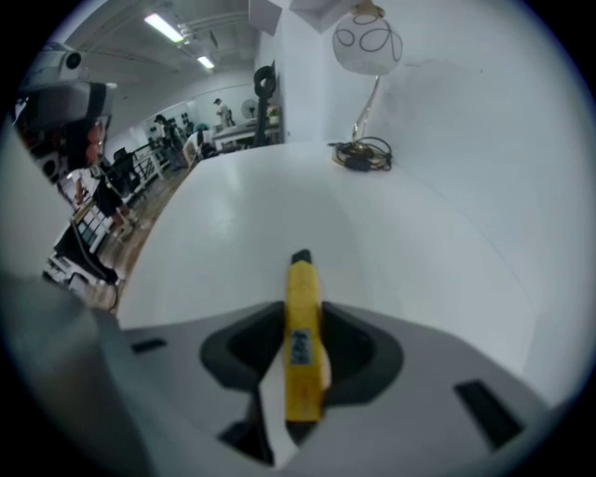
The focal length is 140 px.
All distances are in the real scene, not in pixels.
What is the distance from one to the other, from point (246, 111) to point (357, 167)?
6.612 metres

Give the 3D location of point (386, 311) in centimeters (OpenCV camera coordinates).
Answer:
(7.7, 7.0, 10.6)

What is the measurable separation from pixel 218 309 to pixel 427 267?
0.231 meters

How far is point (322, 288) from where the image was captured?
0.408 feet

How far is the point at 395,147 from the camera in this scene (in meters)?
0.336

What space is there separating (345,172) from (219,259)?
0.302 meters

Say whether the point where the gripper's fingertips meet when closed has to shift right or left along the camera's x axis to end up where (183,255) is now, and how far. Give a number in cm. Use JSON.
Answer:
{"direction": "left", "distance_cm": 14.7}

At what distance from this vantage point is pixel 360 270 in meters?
0.136

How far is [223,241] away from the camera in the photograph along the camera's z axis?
6.54 inches

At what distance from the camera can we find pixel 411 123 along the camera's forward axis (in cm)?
25.4

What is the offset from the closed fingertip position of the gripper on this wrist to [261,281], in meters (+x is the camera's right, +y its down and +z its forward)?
(-0.033, -0.006, 0.023)

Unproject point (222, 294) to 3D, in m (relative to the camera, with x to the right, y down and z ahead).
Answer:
(-0.077, 0.060, 0.119)

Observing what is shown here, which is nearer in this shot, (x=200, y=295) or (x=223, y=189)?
(x=200, y=295)

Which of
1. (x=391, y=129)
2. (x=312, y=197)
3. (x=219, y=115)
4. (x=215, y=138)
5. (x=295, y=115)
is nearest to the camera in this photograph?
(x=312, y=197)

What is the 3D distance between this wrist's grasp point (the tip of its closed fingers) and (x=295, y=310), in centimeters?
1.0

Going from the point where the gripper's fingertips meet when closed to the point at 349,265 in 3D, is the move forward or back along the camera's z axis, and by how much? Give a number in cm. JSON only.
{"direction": "forward", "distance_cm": 3.5}

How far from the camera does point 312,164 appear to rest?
336 mm

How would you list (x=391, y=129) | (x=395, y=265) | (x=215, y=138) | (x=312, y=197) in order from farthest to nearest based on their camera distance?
(x=215, y=138) > (x=391, y=129) > (x=312, y=197) > (x=395, y=265)

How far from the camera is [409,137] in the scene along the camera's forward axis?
0.913 feet

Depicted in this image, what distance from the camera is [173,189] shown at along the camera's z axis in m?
2.009

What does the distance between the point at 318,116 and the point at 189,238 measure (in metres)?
0.900

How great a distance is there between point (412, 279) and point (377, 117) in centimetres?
50.1

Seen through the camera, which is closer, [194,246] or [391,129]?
[194,246]

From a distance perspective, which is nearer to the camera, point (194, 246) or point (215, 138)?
point (194, 246)

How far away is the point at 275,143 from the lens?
135.3cm

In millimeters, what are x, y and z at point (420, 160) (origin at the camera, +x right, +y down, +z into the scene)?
(307, -189, 275)

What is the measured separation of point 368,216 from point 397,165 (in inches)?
12.10
